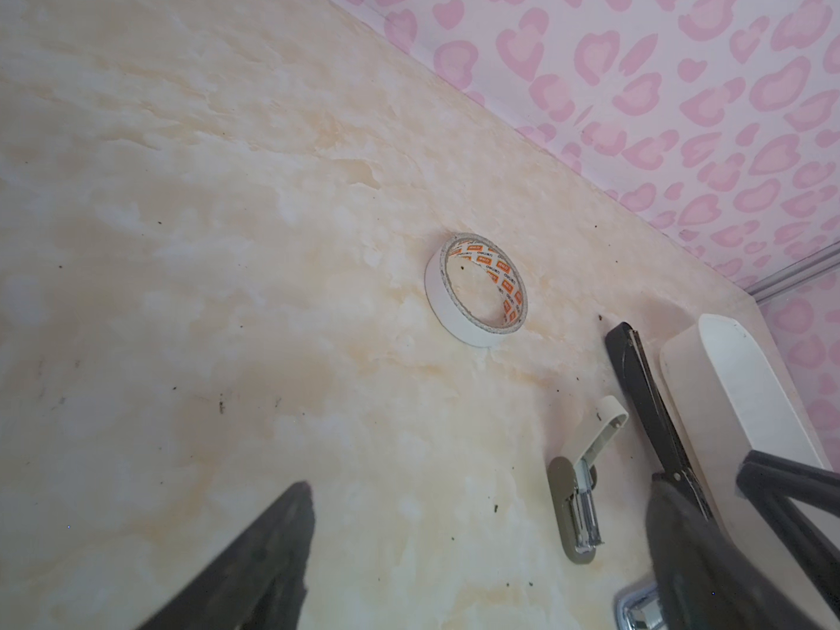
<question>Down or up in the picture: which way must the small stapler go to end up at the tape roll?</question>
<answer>up</answer>
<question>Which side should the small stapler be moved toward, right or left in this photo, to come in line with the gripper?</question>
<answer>left</answer>
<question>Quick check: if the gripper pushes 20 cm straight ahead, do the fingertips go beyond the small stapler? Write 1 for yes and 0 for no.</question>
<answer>1</answer>
